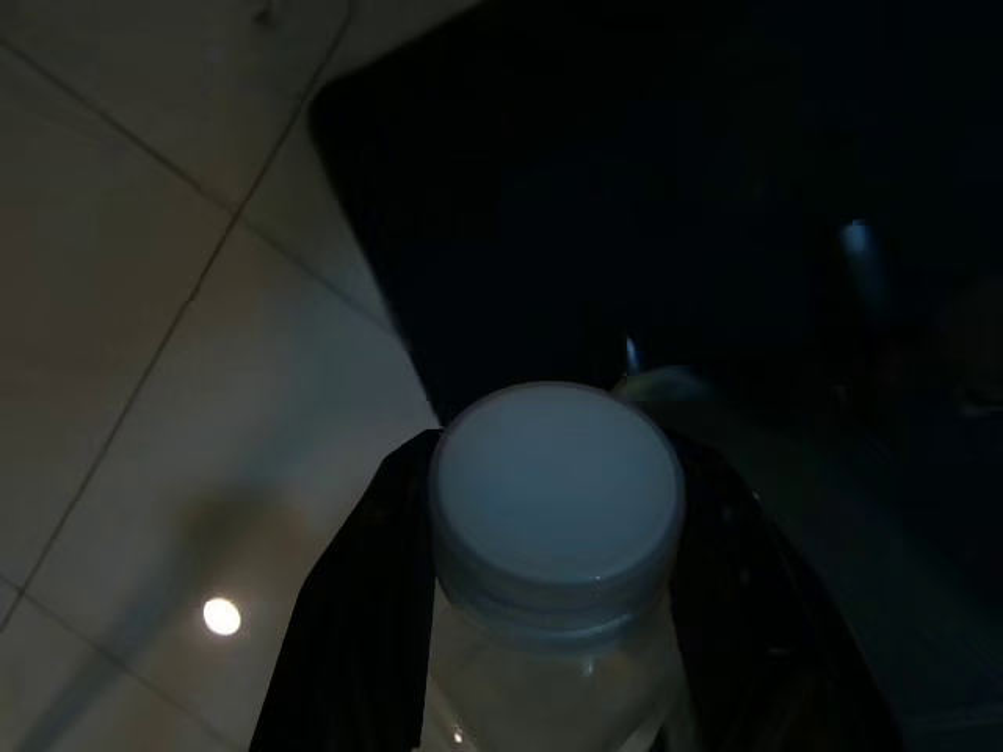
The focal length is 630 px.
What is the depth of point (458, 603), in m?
0.088
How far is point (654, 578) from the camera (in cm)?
8.1
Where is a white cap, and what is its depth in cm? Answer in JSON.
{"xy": [555, 500], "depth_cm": 8.4}
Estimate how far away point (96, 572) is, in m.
0.850
